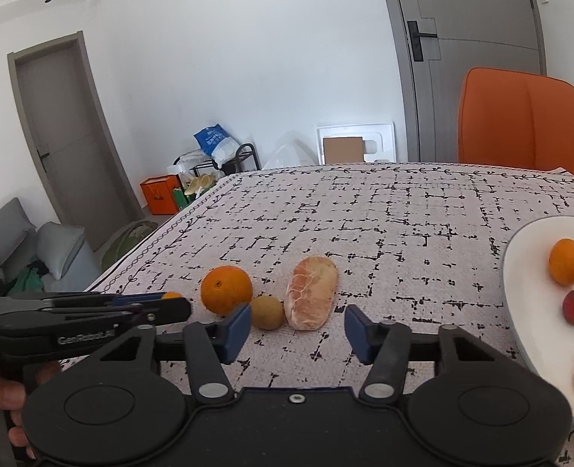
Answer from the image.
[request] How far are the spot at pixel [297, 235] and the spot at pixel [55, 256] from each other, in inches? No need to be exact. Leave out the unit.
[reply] 60
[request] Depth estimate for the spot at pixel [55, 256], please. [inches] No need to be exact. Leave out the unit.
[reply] 45
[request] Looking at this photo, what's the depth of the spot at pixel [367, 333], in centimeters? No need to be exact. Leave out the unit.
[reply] 9
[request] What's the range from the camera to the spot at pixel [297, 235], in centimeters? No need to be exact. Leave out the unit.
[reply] 30
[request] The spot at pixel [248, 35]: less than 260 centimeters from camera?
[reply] yes
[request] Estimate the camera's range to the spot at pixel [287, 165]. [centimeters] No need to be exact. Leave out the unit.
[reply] 164
